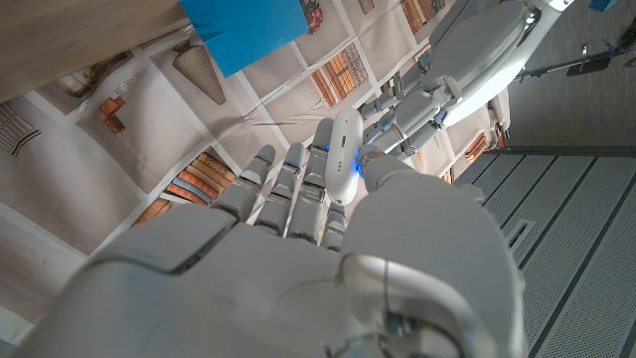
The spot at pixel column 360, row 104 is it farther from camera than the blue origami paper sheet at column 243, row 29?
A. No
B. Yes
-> B. Yes
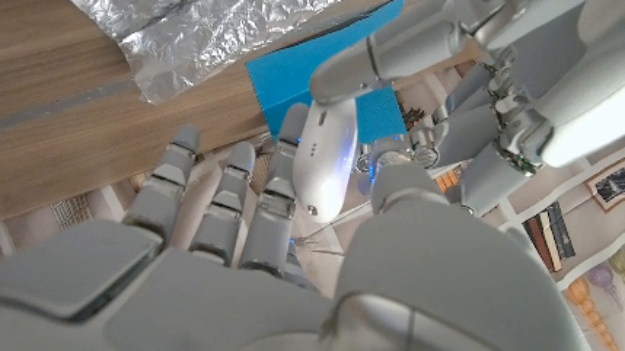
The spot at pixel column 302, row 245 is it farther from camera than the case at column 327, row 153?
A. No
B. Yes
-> B. Yes
